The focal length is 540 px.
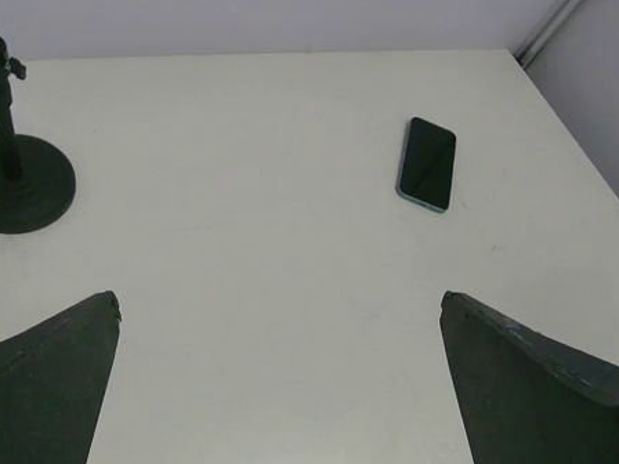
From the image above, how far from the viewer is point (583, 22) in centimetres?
90.0

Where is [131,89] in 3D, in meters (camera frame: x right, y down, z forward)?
(-0.213, -0.171, 0.642)

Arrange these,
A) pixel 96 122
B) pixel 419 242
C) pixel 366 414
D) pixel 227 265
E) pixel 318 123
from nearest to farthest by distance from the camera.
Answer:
1. pixel 366 414
2. pixel 227 265
3. pixel 96 122
4. pixel 419 242
5. pixel 318 123

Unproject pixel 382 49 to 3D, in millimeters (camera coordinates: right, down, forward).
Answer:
(111, -282, 845)

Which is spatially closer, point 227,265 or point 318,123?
point 227,265

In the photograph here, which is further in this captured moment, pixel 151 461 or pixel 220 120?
pixel 220 120

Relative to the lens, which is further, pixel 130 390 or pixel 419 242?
pixel 419 242

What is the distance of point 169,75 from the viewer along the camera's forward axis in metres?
0.672

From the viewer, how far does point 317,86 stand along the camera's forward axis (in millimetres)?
748

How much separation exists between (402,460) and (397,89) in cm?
51.9

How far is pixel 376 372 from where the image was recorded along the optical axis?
21.34 inches

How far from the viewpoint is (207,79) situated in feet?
2.267

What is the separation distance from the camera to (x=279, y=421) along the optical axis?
48.2 cm

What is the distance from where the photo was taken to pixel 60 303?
1.554ft

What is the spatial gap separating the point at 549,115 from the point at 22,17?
2.531 ft

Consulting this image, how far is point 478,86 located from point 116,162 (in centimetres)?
58.4

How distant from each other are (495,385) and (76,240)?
0.478m

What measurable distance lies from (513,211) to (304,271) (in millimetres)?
327

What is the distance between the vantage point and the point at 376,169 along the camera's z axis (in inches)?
27.35

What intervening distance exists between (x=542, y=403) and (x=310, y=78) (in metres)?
0.704

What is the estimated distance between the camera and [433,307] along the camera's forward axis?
1.994 feet

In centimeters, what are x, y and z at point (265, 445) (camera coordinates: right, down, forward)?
(-3.8, 18.6, 46.7)

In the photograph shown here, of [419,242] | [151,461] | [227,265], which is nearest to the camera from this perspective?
[151,461]
